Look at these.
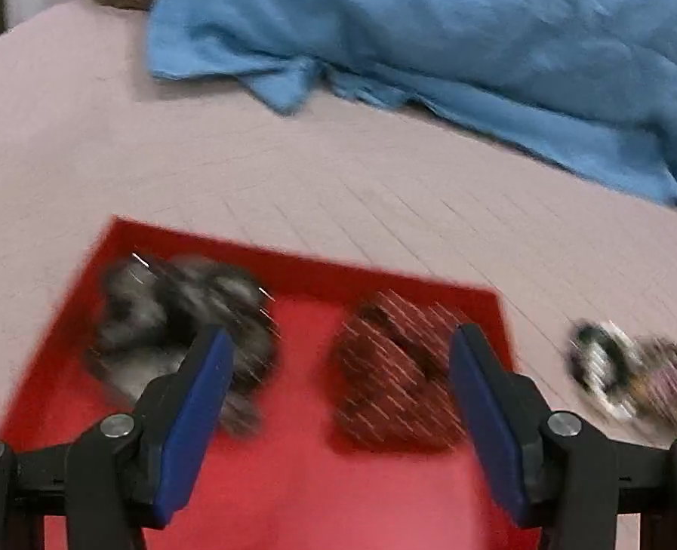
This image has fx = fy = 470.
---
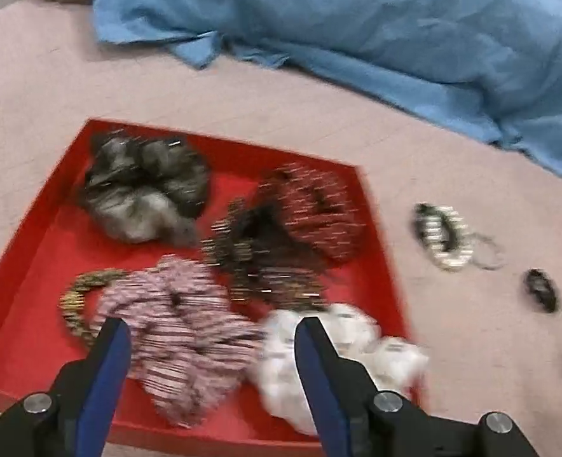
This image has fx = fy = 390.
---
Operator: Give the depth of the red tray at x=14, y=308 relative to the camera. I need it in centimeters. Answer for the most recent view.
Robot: 18.2
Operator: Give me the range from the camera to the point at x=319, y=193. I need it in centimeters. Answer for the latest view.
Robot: 28.9
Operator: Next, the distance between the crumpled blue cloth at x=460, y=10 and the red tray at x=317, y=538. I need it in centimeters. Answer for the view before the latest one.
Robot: 49.5
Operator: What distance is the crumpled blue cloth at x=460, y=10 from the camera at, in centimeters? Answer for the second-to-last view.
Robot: 43.2
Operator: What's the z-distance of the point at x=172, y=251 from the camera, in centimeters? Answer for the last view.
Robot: 24.9
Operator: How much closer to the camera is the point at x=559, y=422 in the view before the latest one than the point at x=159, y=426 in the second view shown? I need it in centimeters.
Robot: 9.4
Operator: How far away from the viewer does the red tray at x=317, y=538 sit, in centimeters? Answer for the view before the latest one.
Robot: 18.4
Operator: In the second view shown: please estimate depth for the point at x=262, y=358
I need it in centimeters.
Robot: 19.0
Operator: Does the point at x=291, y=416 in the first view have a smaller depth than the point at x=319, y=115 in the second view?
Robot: yes
